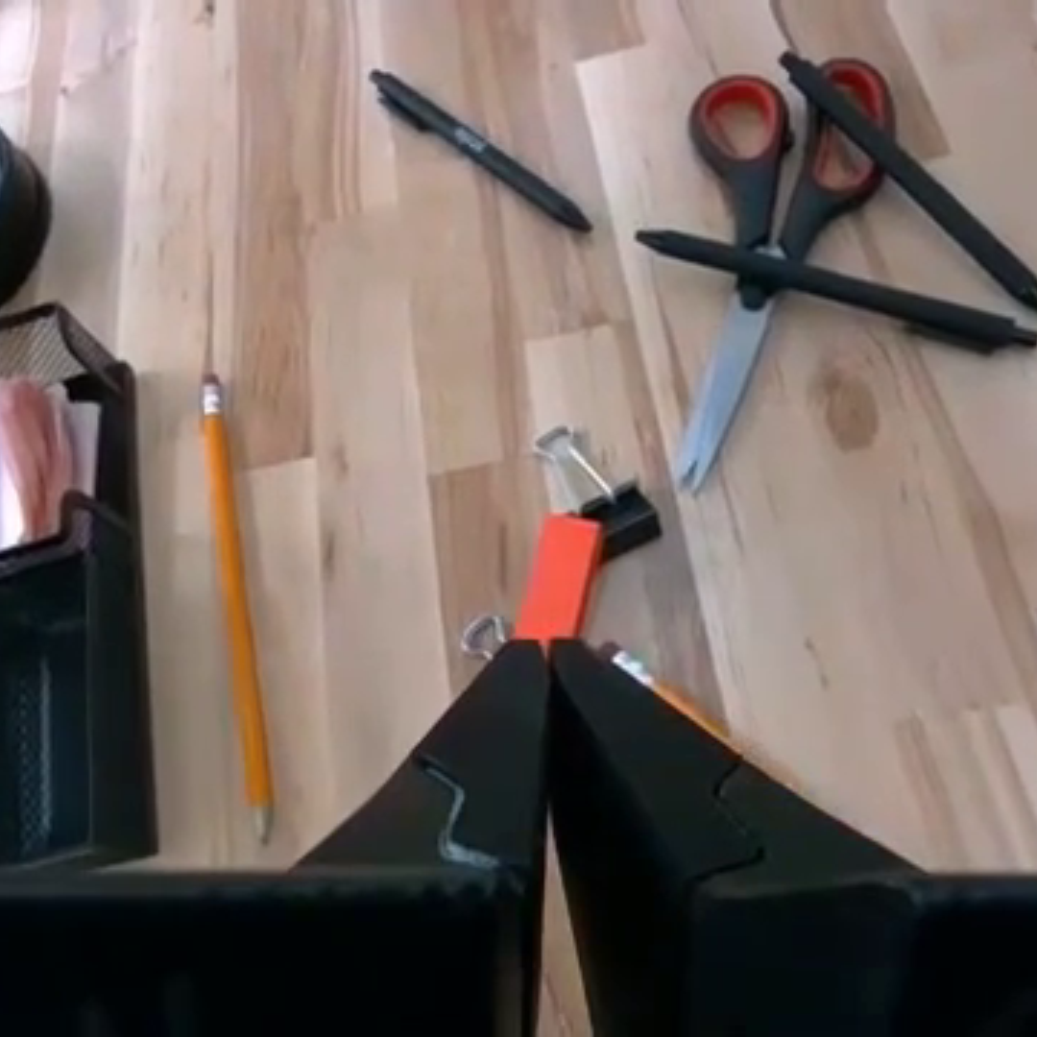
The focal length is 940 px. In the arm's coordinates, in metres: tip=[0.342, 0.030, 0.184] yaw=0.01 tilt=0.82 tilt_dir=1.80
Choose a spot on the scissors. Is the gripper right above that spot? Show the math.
Scissors: pixel (836, 182)
Going straight down, the gripper lands at: (667, 864)
Error right in the picture ≈ 0.088 m
Error up in the picture ≈ 0.246 m
Picture right, in the arm's axes = (cos(yaw), sin(yaw)) = (cos(0.01), sin(0.01)) = (1.000, 0.010)
Picture up, in the arm's axes = (-sin(yaw), cos(yaw)) = (-0.010, 1.000)
Move = error right · picture right + error up · picture up = 0.088 · (1.000, 0.010) + 0.246 · (-0.010, 1.000) = (0.086, 0.247) m
Target = tip + move = (0.342, 0.030) + (0.086, 0.247) = (0.428, 0.277) m
Distance to move = √(0.086² + 0.247²) = 0.262 m
Lined up (within 0.02 m)? 0.262 ≥ 0.02, so no
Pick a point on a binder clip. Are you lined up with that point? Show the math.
Binder clip: pixel (620, 508)
Going straight down, the gripper lands at: (667, 864)
Error right in the picture ≈ -0.005 m
Error up in the picture ≈ 0.117 m
Picture right, in the arm's axes = (cos(yaw), sin(yaw)) = (cos(0.01), sin(0.01)) = (1.000, 0.010)
Picture up, in the arm's axes = (-sin(yaw), cos(yaw)) = (-0.010, 1.000)
Move = error right · picture right + error up · picture up = -0.005 · (1.000, 0.010) + 0.117 · (-0.010, 1.000) = (-0.006, 0.117) m
Target = tip + move = (0.342, 0.030) + (-0.006, 0.117) = (0.336, 0.147) m
Distance to move = √((-0.006)² + 0.117²) = 0.117 m
Lined up (within 0.02 m)? 0.117 ≥ 0.02, so no
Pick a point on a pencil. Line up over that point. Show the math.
Pencil: pixel (249, 704)
Going straight down, the gripper lands at: (667, 864)
Error right in the picture ≈ -0.141 m
Error up in the picture ≈ 0.057 m
Picture right, in the arm's axes = (cos(yaw), sin(yaw)) = (cos(0.01), sin(0.01)) = (1.000, 0.010)
Picture up, in the arm's axes = (-sin(yaw), cos(yaw)) = (-0.010, 1.000)
Move = error right · picture right + error up · picture up = -0.141 · (1.000, 0.010) + 0.057 · (-0.010, 1.000) = (-0.142, 0.056) m
Target = tip + move = (0.342, 0.030) + (-0.142, 0.056) = (0.200, 0.086) m
Distance to move = √((-0.142)² + 0.056²) = 0.153 m
Lined up before moving (within 0.02 m)? 0.153 ≥ 0.02, so no
